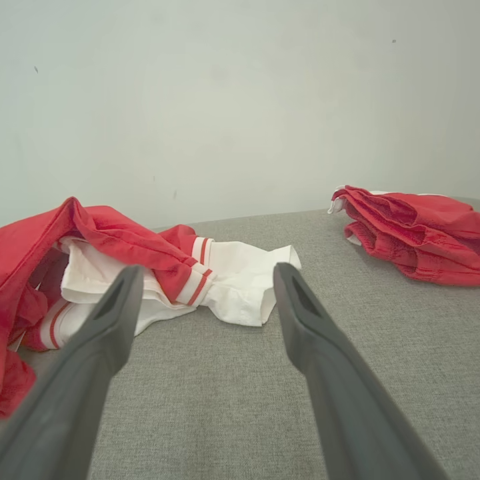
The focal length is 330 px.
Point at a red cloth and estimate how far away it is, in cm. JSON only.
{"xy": [449, 245], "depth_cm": 25.9}
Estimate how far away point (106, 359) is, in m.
0.08
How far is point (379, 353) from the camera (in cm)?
22.3
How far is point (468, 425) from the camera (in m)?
0.18
